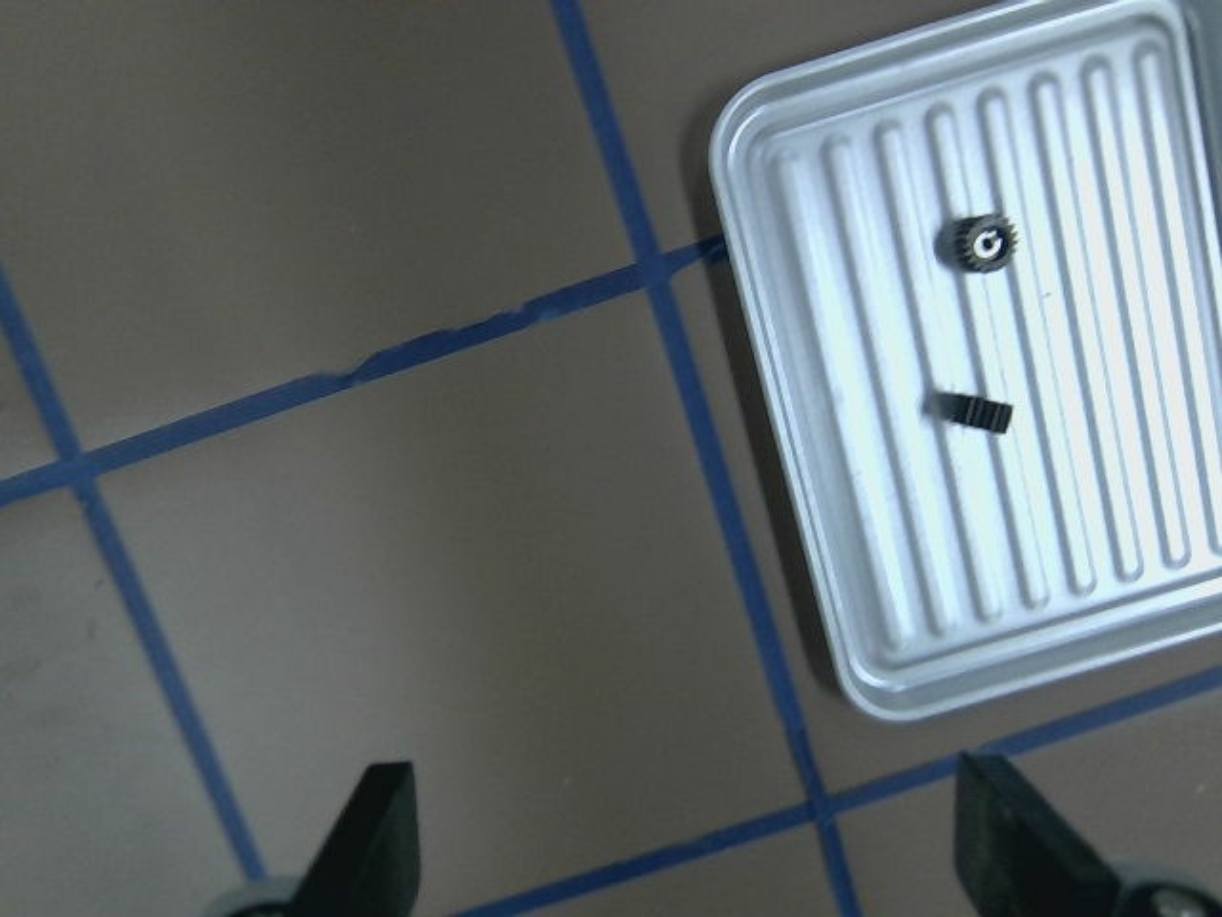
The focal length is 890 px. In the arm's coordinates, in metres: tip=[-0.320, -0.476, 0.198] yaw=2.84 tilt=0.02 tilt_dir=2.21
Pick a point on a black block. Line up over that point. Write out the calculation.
Black block: pixel (974, 409)
Going straight down, the gripper lands at: (636, 537)
Gap right in the picture: about 0.135 m
Gap up in the picture: about 0.051 m
Picture right, in the arm's axes = (cos(yaw), sin(yaw)) = (cos(2.84), sin(2.84)) = (-0.955, 0.297)
Picture up, in the arm's axes = (-sin(yaw), cos(yaw)) = (-0.297, -0.955)
Move = gap right * picture right + gap up * picture up = 0.135 * (-0.955, 0.297) + 0.051 * (-0.297, -0.955) = (-0.144, -0.009) m
New position = tip + move = (-0.320, -0.476) + (-0.144, -0.009) = (-0.464, -0.485) m
Length of the move = sqrt((-0.144)^2 + (-0.009)^2) = 0.144 m
Lined up already (within 0.02 m)? 0.144 >= 0.02, so no
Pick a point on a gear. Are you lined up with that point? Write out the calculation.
Gear: pixel (984, 241)
Going straight down, the gripper lands at: (636, 537)
Gap right in the picture: about 0.136 m
Gap up in the picture: about 0.116 m
Picture right, in the arm's axes = (cos(yaw), sin(yaw)) = (cos(2.84), sin(2.84)) = (-0.955, 0.297)
Picture up, in the arm's axes = (-sin(yaw), cos(yaw)) = (-0.297, -0.955)
Move = gap right * picture right + gap up * picture up = 0.136 * (-0.955, 0.297) + 0.116 * (-0.297, -0.955) = (-0.164, -0.070) m
New position = tip + move = (-0.320, -0.476) + (-0.164, -0.070) = (-0.484, -0.546) m
Length of the move = sqrt((-0.164)^2 + (-0.070)^2) = 0.178 m
Lined up (within 0.02 m)? 0.178 >= 0.02, so no
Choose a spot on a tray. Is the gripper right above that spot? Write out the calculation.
Tray: pixel (879, 554)
Going straight down, the gripper lands at: (636, 537)
Gap right in the picture: about 0.101 m
Gap up in the picture: about -0.009 m
Picture right, in the arm's axes = (cos(yaw), sin(yaw)) = (cos(2.84), sin(2.84)) = (-0.955, 0.297)
Picture up, in the arm's axes = (-sin(yaw), cos(yaw)) = (-0.297, -0.955)
Move = gap right * picture right + gap up * picture up = 0.101 * (-0.955, 0.297) + (-0.009) * (-0.297, -0.955) = (-0.094, 0.039) m
New position = tip + move = (-0.320, -0.476) + (-0.094, 0.039) = (-0.414, -0.437) m
Length of the move = sqrt((-0.094)^2 + 0.039^2) = 0.102 m
Lined up (within 0.02 m)? 0.102 >= 0.02, so no
